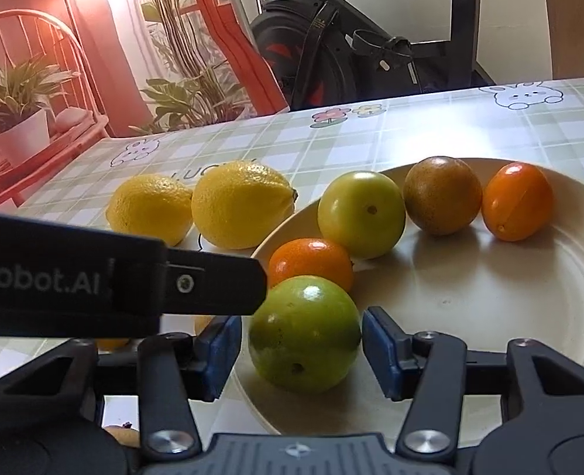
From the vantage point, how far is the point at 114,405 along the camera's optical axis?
0.20 m

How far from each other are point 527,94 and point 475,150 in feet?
0.40

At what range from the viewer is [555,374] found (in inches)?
2.76

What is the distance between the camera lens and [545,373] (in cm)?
7.3

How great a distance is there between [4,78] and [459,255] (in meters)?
0.91

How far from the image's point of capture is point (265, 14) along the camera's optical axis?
3.791 ft

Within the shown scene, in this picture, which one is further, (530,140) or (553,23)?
(553,23)

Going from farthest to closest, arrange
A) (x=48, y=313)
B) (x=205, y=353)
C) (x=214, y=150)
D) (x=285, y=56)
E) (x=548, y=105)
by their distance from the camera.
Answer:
(x=285, y=56) → (x=214, y=150) → (x=548, y=105) → (x=205, y=353) → (x=48, y=313)

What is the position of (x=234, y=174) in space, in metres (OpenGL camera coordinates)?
(-0.033, 0.037, -0.251)

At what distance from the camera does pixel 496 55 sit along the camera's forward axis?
43.63 inches

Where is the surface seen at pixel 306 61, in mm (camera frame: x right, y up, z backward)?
(39, 484, -1138)

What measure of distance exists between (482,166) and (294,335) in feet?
0.50

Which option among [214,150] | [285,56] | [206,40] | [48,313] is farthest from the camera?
[285,56]

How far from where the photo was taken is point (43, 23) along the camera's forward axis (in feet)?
2.44

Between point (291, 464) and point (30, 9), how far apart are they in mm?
994

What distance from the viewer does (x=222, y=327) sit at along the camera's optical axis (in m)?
0.12

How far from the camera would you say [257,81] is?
3.884 feet

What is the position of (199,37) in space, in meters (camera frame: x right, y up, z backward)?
(-0.254, 0.542, -1.087)

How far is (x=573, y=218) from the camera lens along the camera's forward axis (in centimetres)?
18.7

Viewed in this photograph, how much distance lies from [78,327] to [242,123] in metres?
0.44

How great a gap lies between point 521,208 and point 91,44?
3.190ft

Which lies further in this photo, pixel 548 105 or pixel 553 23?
pixel 553 23

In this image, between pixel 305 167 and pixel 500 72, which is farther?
pixel 500 72
